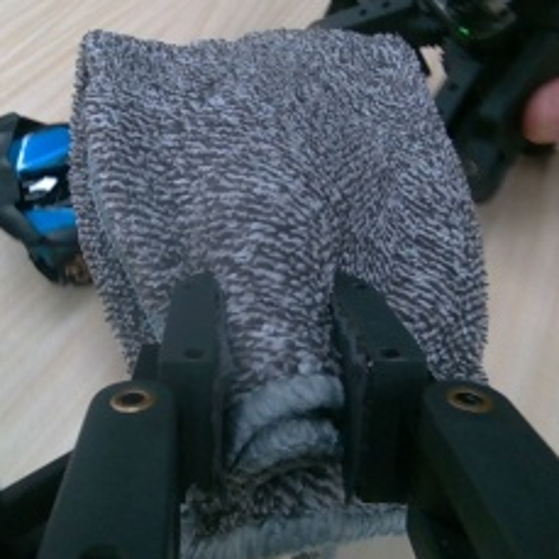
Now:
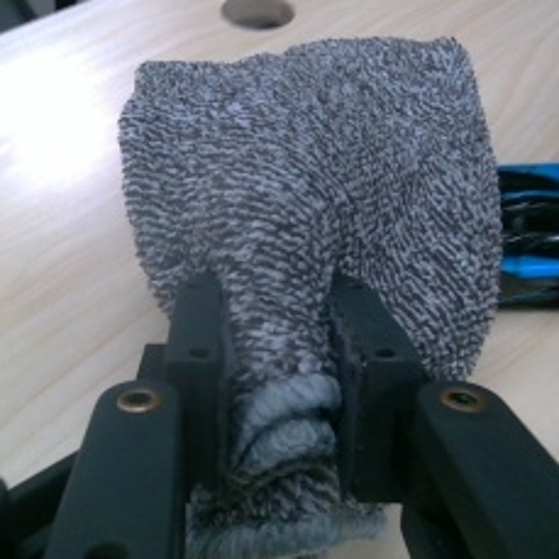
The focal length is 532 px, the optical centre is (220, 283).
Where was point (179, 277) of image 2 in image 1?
moved
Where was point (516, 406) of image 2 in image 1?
hidden
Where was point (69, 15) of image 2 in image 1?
out of view
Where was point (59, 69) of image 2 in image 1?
out of view
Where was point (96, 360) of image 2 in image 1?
out of view
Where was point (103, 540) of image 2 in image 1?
on the gripper
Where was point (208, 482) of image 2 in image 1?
on the gripper
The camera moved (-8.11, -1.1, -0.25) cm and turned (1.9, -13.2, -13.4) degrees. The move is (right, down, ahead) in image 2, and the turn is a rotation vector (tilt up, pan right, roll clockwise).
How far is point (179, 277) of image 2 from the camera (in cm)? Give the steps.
In image 1: it moved, so can't triangulate
Depth ≈ 11.7 cm
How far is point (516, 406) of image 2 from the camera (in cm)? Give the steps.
In image 1: hidden, so can't triangulate
Depth ≈ 19.4 cm
